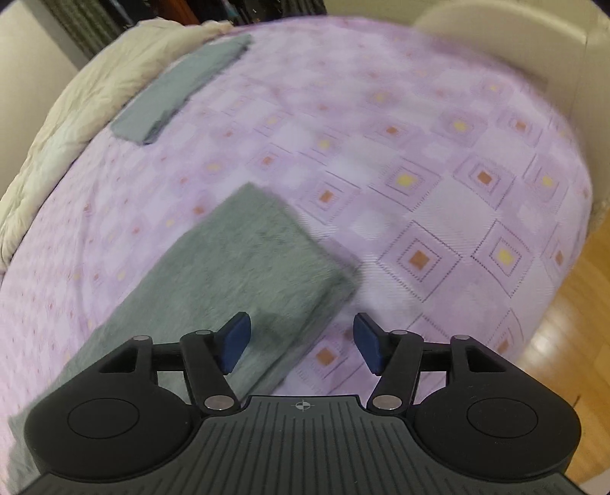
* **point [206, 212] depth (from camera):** 230 mm
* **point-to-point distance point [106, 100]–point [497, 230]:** 868 mm
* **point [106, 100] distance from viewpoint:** 548 mm
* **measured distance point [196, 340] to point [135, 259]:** 205 mm
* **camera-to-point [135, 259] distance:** 246 mm
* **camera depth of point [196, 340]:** 87 mm
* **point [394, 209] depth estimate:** 165 mm
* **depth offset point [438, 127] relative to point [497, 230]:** 47 mm
